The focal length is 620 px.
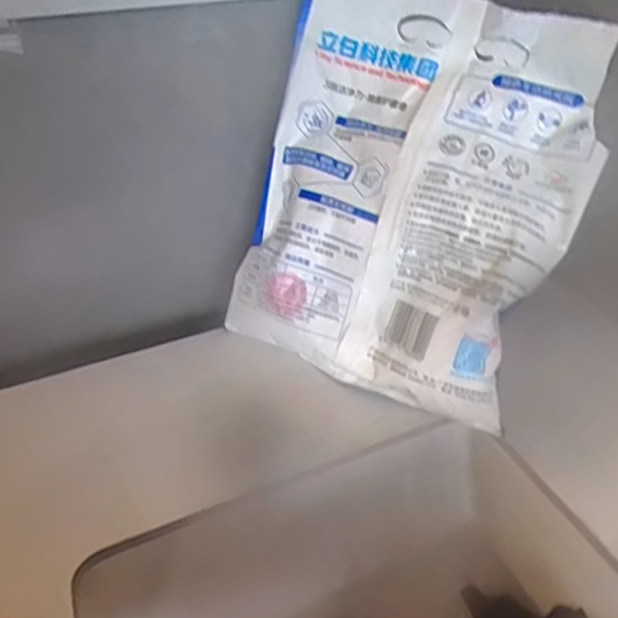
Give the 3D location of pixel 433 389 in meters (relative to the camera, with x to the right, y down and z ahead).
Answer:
(0.090, 0.058, 0.449)

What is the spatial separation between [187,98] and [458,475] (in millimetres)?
432

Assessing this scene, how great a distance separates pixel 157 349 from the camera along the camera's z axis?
542 millimetres

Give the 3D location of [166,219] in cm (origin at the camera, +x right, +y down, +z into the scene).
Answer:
(-17.5, -10.9, 75.3)

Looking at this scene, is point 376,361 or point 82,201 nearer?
point 376,361

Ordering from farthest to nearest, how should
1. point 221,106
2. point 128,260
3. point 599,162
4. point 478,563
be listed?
point 128,260, point 221,106, point 478,563, point 599,162

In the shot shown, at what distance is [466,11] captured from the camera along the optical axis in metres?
0.460

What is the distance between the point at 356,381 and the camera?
499mm

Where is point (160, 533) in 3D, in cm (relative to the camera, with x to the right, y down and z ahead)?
(-9.6, 14.5, 40.7)

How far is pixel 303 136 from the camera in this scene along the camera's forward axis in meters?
0.511

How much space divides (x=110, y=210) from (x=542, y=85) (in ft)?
1.604

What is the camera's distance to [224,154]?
69.4 cm

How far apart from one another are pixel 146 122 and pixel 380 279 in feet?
1.042

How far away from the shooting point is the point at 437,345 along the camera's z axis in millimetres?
444

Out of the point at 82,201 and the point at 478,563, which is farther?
the point at 82,201

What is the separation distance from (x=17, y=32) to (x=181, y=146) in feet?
0.829

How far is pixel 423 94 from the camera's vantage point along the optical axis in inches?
18.76

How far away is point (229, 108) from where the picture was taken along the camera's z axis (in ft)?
2.086

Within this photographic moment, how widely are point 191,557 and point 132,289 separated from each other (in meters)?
0.446

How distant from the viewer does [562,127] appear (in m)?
0.445

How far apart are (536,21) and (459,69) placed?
6.3cm

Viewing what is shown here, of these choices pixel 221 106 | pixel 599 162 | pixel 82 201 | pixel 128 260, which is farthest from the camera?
pixel 128 260

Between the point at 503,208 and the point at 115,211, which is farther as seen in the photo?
the point at 115,211
